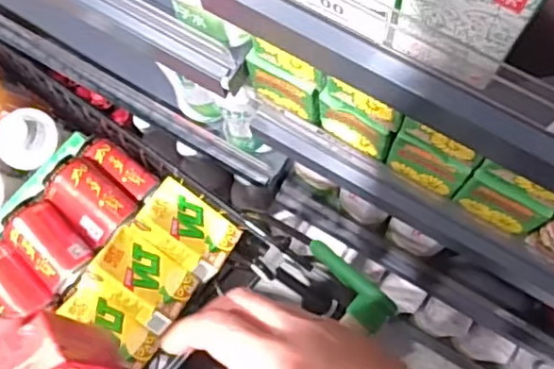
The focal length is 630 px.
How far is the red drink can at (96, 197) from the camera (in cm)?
78.6
